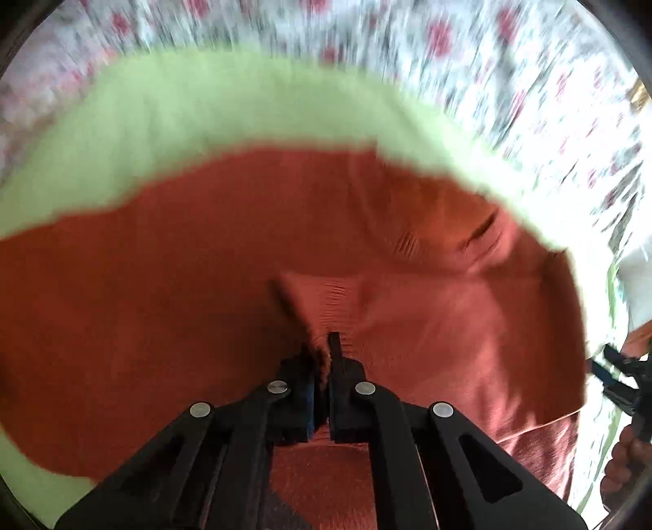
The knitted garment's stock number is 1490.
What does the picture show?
A black two-fingered gripper is pinching part of a rust-red knitted sweater spread out on light green cloth, with floral fabric behind it.
Is the spot at pixel (347, 215) more remote from the camera than the spot at pixel (201, 244)? (yes/no)
yes
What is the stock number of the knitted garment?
The knitted garment's stock number is 1490.
How far into the scene is the small rust-orange sweater near (203, 277), counting from the camera? Report lengths in millimetres. Leave out the unit.
130
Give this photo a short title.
Gripper folding a rust-red sweater
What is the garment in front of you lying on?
It is lying on a light green cloth, with floral-patterned fabric beyond it.
Estimate the extra distance from the camera to the light green sheet near (228, 110) compared with the spot at pixel (156, 292). Report lengths in millimetres. Leave out the unit.
46
Seen from the camera, which is farther off, the spot at pixel (210, 140) or the ribbed neckline near (480, 235)?
ribbed neckline near (480, 235)
